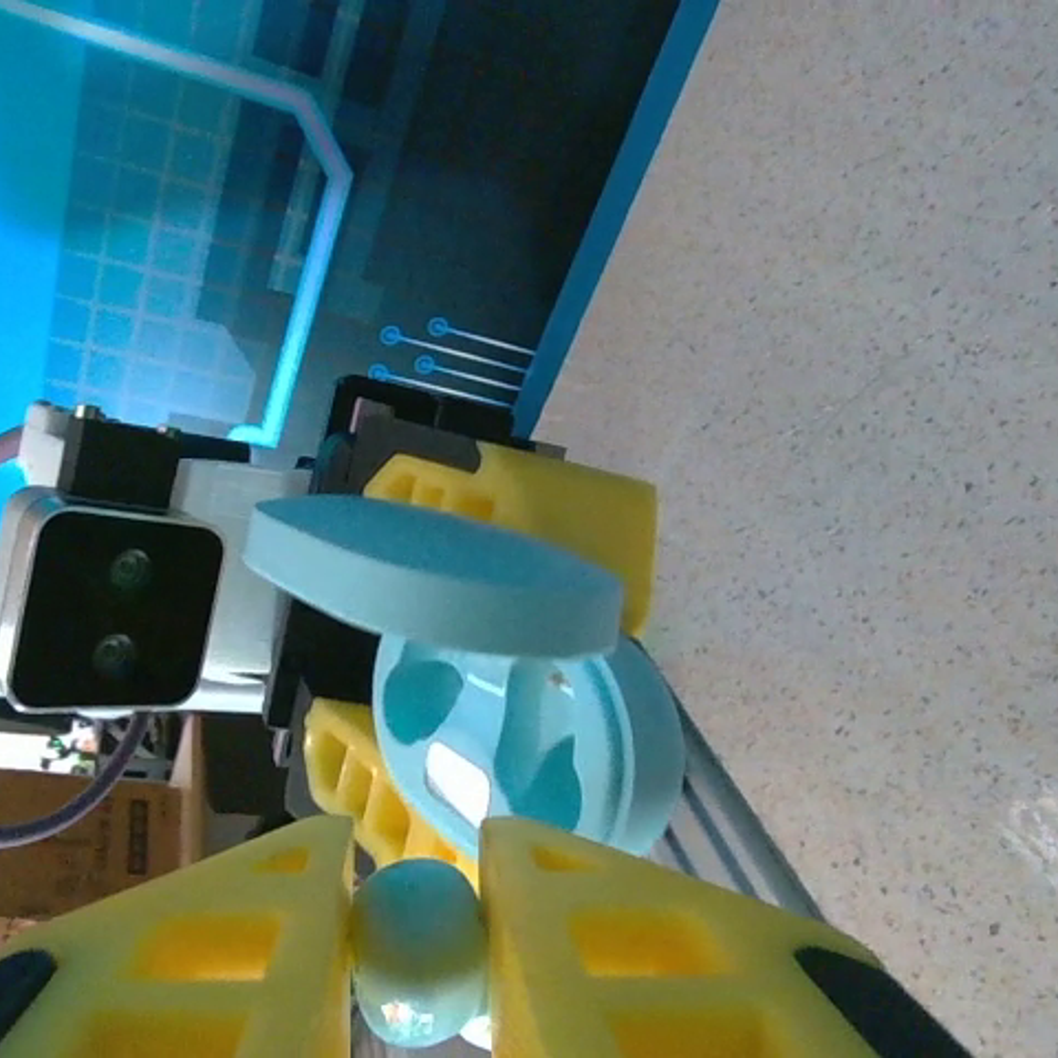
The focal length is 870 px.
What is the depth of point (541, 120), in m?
0.69
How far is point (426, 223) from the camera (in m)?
0.72
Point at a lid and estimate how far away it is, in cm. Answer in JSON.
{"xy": [406, 571], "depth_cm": 9.7}
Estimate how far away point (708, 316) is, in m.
0.55
